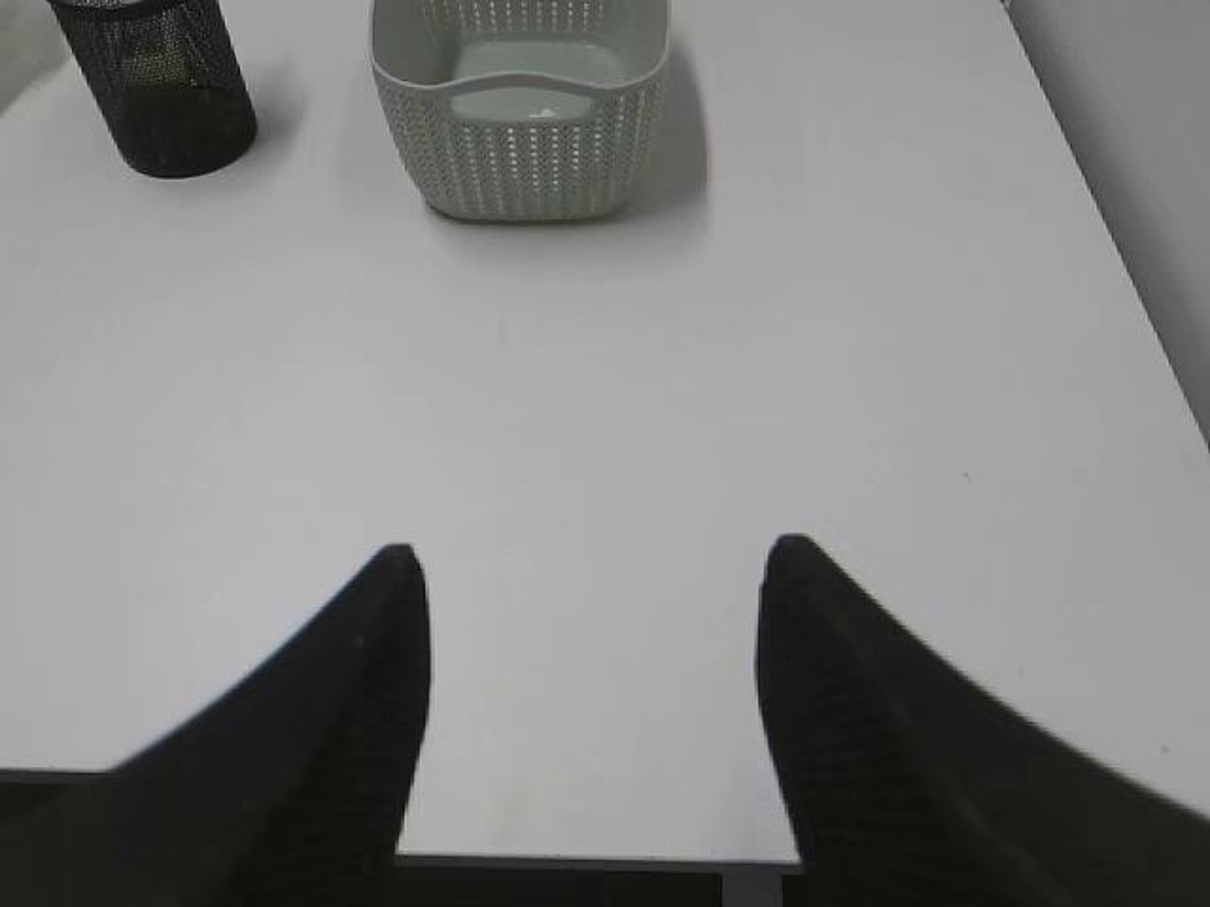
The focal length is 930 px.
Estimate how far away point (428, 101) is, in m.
0.42
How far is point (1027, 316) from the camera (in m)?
0.45
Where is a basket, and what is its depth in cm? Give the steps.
Location: (515, 136)
Edge pixels: (384, 110), (660, 110)
Apparent size = 660 − 384 = 276 px
Physical size ≈ 13.1 cm
Depth = focal length × physical size / apparent size = 930 × 13.1 / 276 = 44.1 cm
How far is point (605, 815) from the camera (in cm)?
30.7
